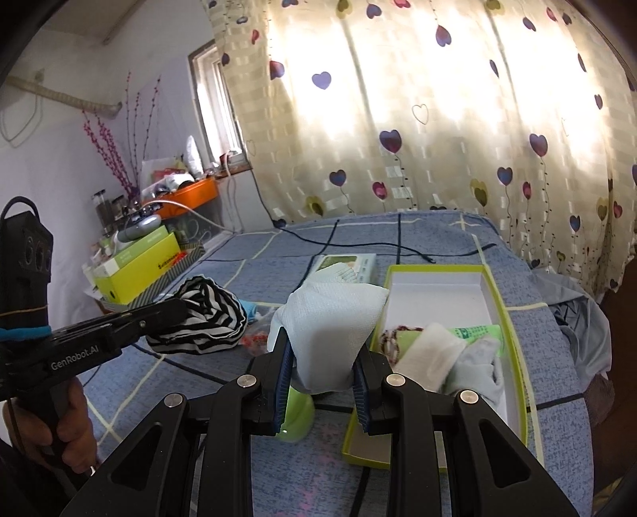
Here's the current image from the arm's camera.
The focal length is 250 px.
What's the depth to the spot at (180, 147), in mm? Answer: I'd estimate 740 mm.
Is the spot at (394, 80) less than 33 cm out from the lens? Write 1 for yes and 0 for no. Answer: 0
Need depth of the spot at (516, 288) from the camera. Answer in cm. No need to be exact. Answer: Maybe 28 cm.
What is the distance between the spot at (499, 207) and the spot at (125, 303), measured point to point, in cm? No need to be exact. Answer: I'd say 100 cm.
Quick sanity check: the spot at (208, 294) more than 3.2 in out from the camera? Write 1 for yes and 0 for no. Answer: 1
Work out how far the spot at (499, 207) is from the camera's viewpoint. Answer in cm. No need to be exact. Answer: Estimated at 49 cm.
